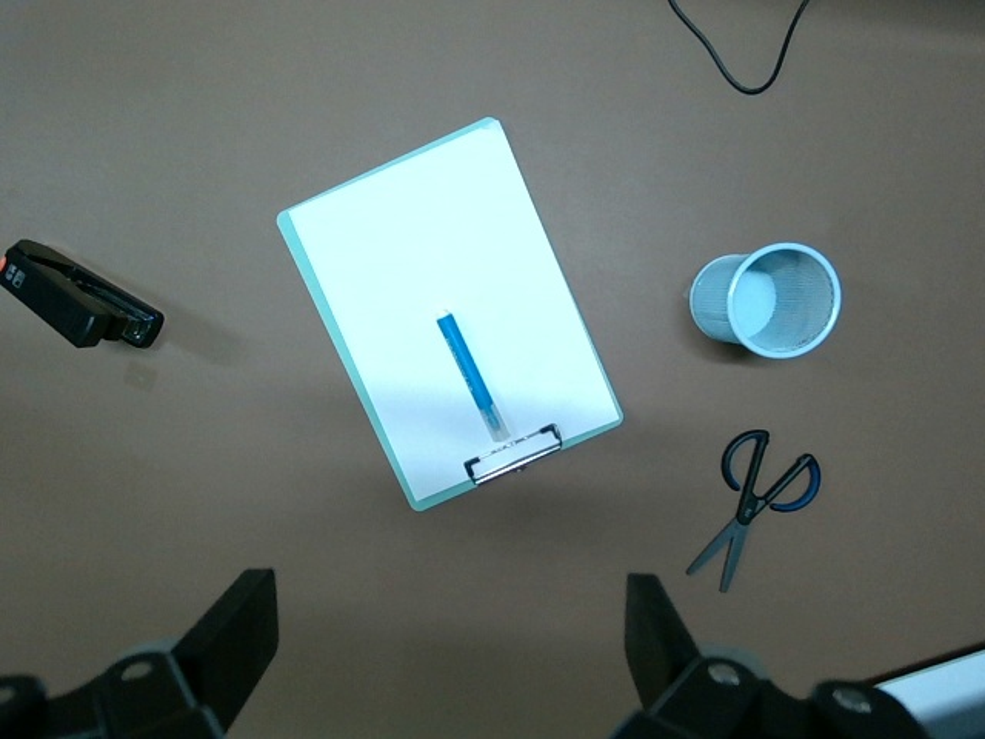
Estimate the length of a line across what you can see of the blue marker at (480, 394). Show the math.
Real size ~ 13.0 cm
Endpoints: (443, 314), (502, 439)
Apparent size = sqrt((502 - 443)**2 + (439 - 314)**2) = 138 px
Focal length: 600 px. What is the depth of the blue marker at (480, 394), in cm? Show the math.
Depth = focal length * real size / apparent size = 600 * 13.0 / 138 = 56.5 cm
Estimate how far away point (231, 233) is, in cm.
55.1
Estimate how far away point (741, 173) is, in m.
0.544
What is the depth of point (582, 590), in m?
0.584
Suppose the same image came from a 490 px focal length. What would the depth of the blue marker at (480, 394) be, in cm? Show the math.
Depth = focal length * real size / apparent size = 490 * 13.0 / 138 = 46.2 cm
